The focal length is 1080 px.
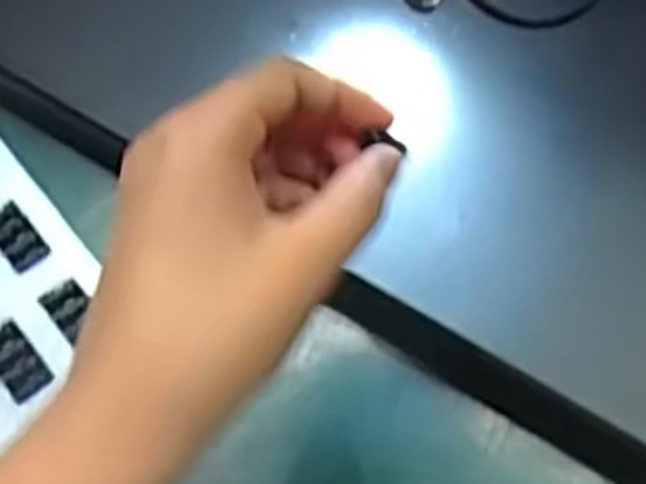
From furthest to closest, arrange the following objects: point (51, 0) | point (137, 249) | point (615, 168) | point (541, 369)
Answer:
point (51, 0), point (615, 168), point (541, 369), point (137, 249)

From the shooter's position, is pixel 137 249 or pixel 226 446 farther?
pixel 226 446

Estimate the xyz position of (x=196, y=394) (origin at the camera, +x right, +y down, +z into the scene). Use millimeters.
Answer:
(-32, 39, 282)

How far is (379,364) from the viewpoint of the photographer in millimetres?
397

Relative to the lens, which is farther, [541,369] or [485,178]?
[485,178]

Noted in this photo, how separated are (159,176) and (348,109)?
2.65 inches

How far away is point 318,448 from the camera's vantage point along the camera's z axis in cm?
38.2

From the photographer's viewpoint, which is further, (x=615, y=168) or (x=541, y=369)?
(x=615, y=168)

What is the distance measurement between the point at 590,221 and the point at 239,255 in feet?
0.54

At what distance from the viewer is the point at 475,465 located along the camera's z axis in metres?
0.37

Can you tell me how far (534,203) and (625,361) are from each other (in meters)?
0.07

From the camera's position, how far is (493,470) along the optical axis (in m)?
0.37

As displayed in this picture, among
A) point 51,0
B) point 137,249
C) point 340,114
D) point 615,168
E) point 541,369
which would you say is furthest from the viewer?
point 51,0

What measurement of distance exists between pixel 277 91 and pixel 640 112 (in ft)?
0.59

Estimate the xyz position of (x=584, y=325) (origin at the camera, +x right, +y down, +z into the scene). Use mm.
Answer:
(92, 29, 372)

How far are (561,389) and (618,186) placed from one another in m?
0.09

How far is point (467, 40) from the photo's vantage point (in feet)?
1.43

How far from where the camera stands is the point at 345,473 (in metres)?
0.38

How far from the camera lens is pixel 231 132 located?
0.29m

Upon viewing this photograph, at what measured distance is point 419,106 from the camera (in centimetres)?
42.1

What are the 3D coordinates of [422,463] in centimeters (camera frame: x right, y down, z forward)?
(3.5, 7.7, 37.6)

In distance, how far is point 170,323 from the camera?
0.908ft
